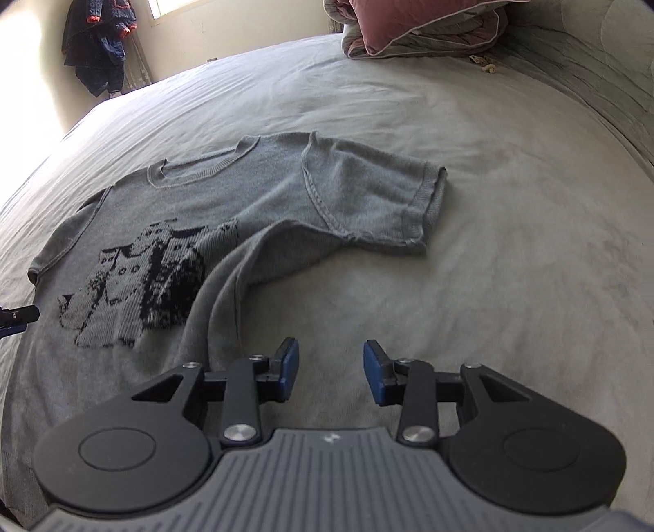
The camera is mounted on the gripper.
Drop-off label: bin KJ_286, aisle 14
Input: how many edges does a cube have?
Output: 12 edges
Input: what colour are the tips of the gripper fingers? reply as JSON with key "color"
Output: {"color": "blue"}
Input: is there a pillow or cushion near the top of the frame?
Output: Yes, there's a reddish-pink one near the top.
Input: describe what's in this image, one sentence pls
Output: A black and grey gripper is held over a bed with a pale sheet, where a grey short-sleeved top with a dark picture on it is lying partly folded over.
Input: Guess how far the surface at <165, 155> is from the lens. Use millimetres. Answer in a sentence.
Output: The z-distance from the camera to the surface at <165, 155> is 459 mm.
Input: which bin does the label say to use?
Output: The label says bin KJ_286.
